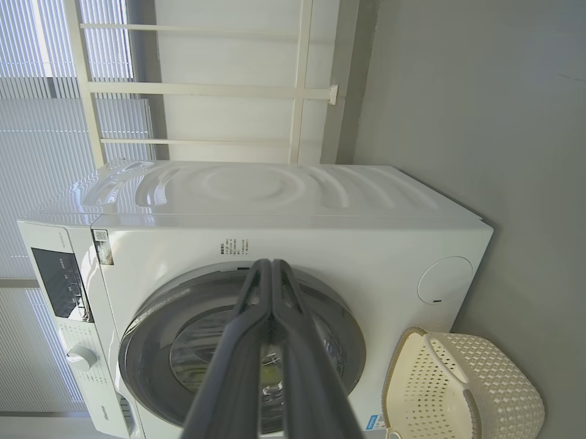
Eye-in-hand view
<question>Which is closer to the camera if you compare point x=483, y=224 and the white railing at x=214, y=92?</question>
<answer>point x=483, y=224</answer>
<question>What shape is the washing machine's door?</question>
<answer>The door is round.</answer>
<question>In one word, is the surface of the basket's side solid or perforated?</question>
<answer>Perforated</answer>
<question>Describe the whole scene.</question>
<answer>The image is turned sideways and shows a white front-loading washing machine standing on a grey floor, with a pale plastic basket in front of it. Beside the machine is a white railing, and there are ribbed, light-coloured panels in the background. A dark two-fingered gripper reaches into the view in front of the machine's door.</answer>
